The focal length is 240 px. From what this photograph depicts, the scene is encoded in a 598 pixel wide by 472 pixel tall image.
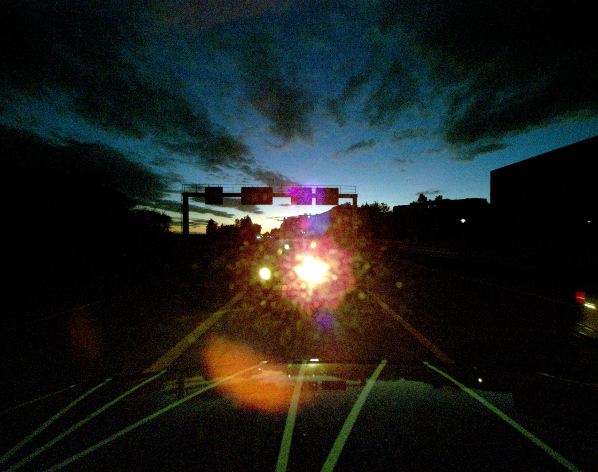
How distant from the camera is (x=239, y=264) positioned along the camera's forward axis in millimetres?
15179

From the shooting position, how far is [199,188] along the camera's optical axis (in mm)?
29742

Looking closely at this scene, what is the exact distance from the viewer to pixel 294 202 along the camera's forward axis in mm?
30661

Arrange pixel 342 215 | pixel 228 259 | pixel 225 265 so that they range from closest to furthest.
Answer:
pixel 225 265 → pixel 228 259 → pixel 342 215

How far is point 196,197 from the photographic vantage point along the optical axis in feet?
99.3

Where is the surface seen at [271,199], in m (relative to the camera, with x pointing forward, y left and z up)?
(30.68, 3.47, 4.74)

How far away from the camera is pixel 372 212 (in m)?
57.8

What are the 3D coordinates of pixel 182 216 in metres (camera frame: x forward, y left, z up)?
(29.96, 14.55, 2.42)

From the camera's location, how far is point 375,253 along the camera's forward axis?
19.7m

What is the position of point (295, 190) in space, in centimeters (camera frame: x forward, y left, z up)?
(3076, 39, 586)

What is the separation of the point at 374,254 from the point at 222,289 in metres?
13.9

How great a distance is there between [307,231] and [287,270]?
15082 millimetres

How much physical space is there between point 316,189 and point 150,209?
63.8 feet

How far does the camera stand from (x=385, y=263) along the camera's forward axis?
43.0ft

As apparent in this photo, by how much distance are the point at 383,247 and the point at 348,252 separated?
17.6 feet

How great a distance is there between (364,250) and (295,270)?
1875cm

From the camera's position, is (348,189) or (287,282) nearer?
(287,282)

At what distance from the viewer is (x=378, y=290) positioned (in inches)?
273

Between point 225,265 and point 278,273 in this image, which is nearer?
point 278,273

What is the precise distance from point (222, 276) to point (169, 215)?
2230 centimetres

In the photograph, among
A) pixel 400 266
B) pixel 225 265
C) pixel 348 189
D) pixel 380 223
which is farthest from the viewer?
pixel 380 223

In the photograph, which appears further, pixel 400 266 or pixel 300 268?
pixel 400 266

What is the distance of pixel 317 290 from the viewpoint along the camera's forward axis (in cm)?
547
